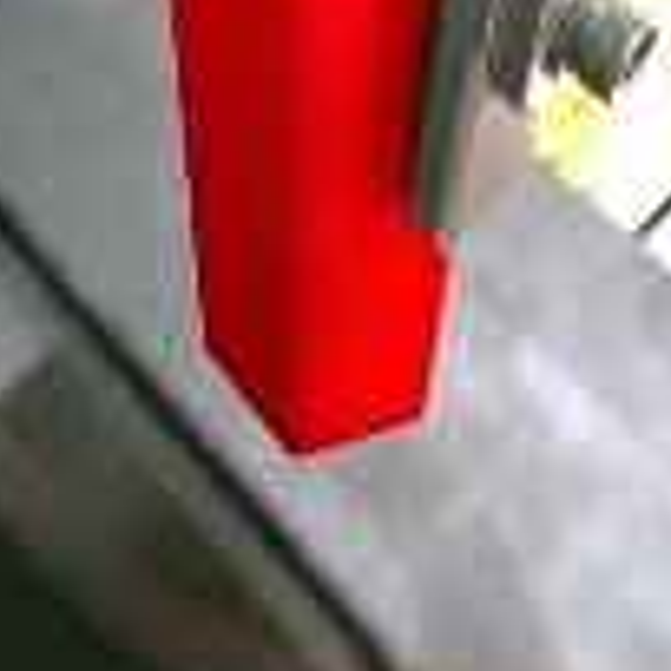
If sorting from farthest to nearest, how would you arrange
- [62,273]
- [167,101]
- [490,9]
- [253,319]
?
[167,101]
[62,273]
[253,319]
[490,9]

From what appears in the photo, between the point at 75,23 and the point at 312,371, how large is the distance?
35.6 centimetres

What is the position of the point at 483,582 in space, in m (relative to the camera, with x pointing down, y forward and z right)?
(0.061, 0.355, 0.049)

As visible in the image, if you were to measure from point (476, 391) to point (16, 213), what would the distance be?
0.192m

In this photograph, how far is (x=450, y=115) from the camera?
12.0 cm

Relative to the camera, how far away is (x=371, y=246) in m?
0.145

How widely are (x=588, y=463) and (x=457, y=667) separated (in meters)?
0.084

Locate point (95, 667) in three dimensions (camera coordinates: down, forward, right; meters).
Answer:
(0.028, 0.118, -0.028)

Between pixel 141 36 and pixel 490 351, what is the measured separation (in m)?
0.199

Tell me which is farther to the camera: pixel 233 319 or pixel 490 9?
pixel 233 319

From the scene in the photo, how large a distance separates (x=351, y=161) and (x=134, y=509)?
0.115 m

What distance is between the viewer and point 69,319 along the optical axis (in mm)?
397

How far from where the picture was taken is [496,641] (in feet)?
1.131

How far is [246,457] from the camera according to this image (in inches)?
14.41

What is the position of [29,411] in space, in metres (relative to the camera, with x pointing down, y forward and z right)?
(0.013, 0.236, -0.071)

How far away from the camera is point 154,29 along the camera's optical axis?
479 millimetres

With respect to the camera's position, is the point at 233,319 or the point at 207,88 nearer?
the point at 207,88

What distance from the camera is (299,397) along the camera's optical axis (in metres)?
0.164

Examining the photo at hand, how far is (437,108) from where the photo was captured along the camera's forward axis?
12.1cm

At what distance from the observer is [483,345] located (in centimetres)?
40.7

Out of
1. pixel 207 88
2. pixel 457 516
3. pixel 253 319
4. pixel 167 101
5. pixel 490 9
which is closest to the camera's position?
pixel 490 9

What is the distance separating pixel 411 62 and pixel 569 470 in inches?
10.84
